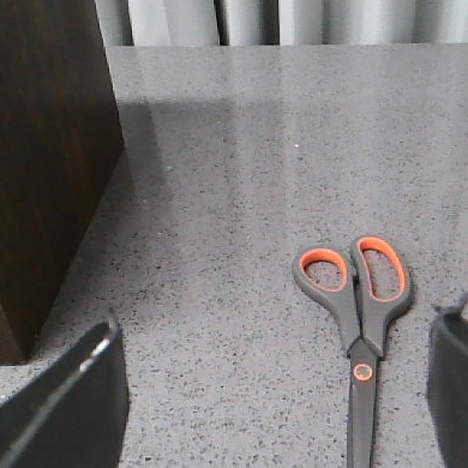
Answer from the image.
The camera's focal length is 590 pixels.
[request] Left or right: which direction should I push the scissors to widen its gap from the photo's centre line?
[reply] right
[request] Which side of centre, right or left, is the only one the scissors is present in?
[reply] right
